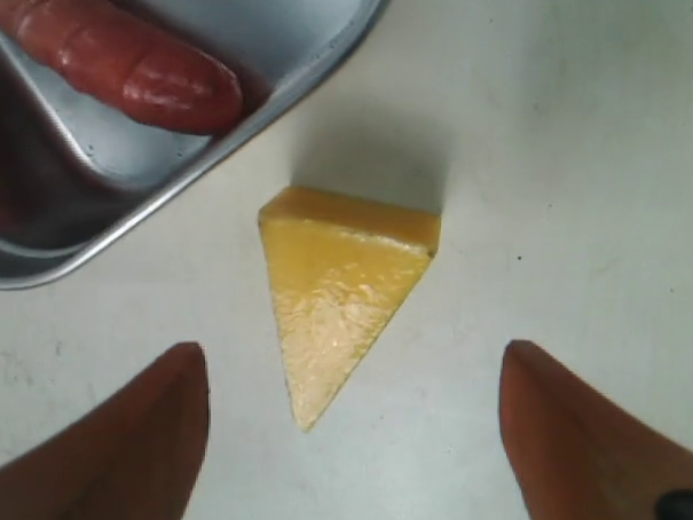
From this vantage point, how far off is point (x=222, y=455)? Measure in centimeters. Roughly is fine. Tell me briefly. From the viewpoint of this photo, point (x=222, y=455) is 22 centimeters away.
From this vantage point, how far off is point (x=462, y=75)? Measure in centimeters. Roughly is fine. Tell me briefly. From the viewpoint of this photo, point (x=462, y=75) is 16 centimeters away.
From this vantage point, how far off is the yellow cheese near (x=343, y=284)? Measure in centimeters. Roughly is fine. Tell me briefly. From the viewpoint of this photo, the yellow cheese near (x=343, y=284) is 15 centimeters away.
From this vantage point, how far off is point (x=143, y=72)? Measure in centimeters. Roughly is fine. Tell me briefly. From the viewpoint of this photo, point (x=143, y=72) is 15 centimeters away.
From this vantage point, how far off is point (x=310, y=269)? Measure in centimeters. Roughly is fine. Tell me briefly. From the viewpoint of this photo, point (x=310, y=269) is 15 centimeters away.
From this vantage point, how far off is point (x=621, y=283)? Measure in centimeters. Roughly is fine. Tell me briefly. From the viewpoint of this photo, point (x=621, y=283) is 17 centimeters away.
